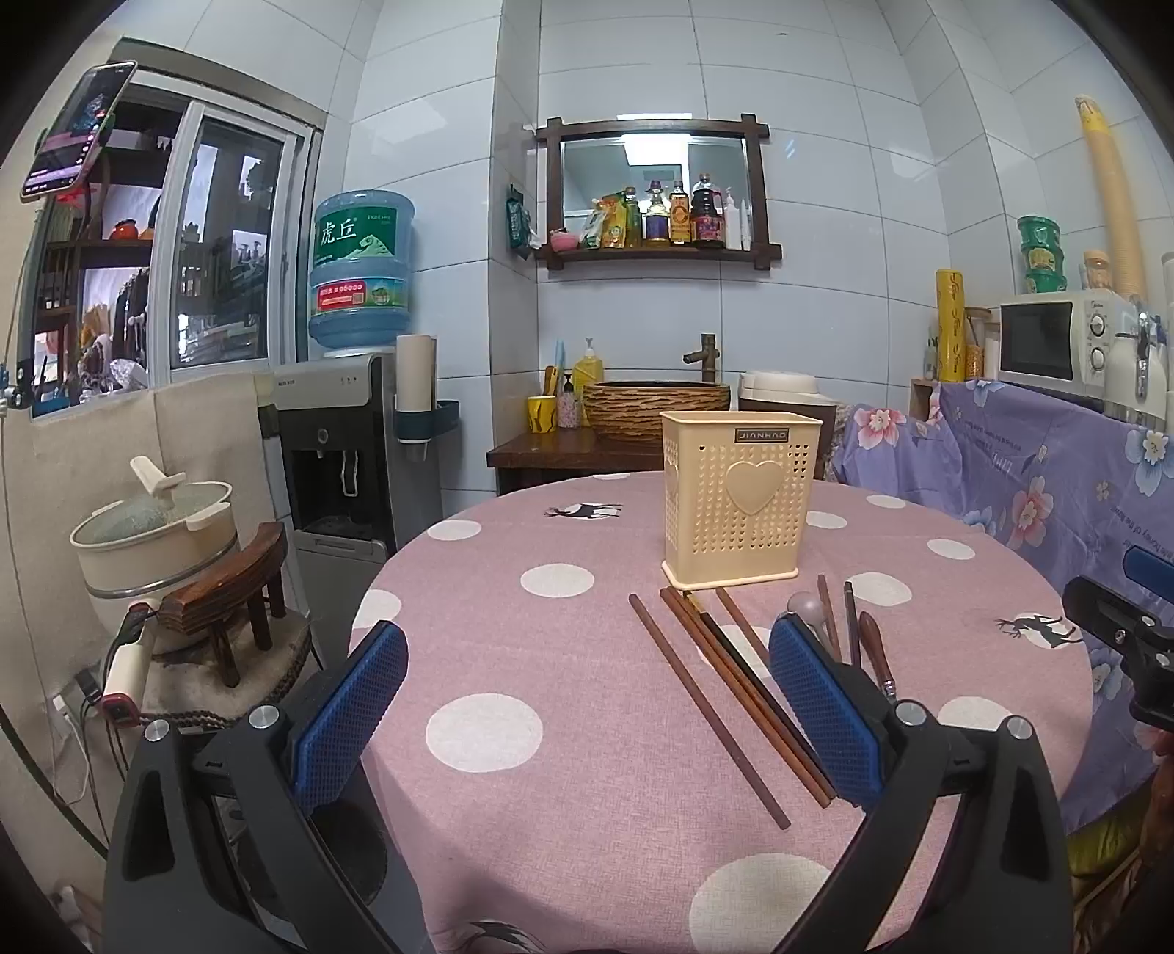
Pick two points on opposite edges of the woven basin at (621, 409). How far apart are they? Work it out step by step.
Real span ≈ 14.1 cm
Edge pixels: (656, 381), (656, 442)
Span in the image = 442 − 381 = 61 px
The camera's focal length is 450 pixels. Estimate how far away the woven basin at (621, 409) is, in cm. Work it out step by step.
Depth = focal length × real span ÷ span in the image = 450 × 14.1 ÷ 61 = 104.0 cm
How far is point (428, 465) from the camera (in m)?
1.108
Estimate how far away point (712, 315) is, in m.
1.302
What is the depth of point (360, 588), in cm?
96.6
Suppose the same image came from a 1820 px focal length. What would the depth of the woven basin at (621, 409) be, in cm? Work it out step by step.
Depth = focal length × real span ÷ span in the image = 1820 × 14.1 ÷ 61 = 420.7 cm
